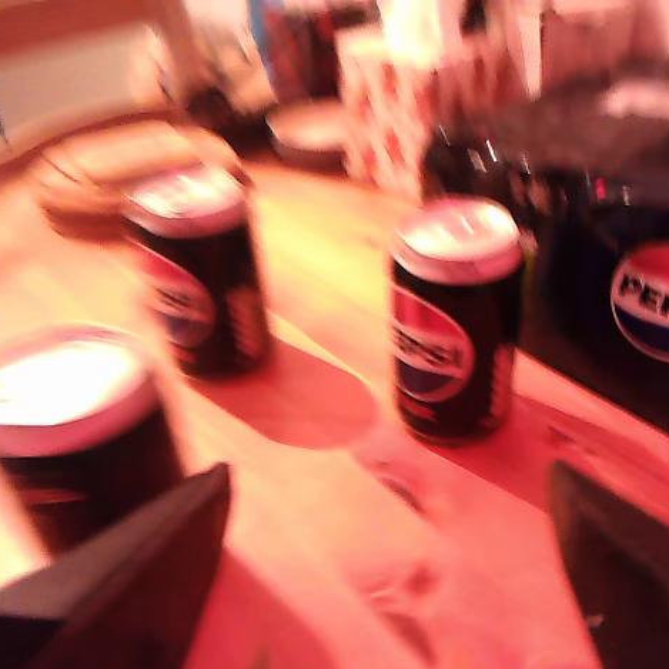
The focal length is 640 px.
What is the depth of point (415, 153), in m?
0.563
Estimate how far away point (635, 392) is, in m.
0.346
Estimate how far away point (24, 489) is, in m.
0.216
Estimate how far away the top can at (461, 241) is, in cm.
28.9
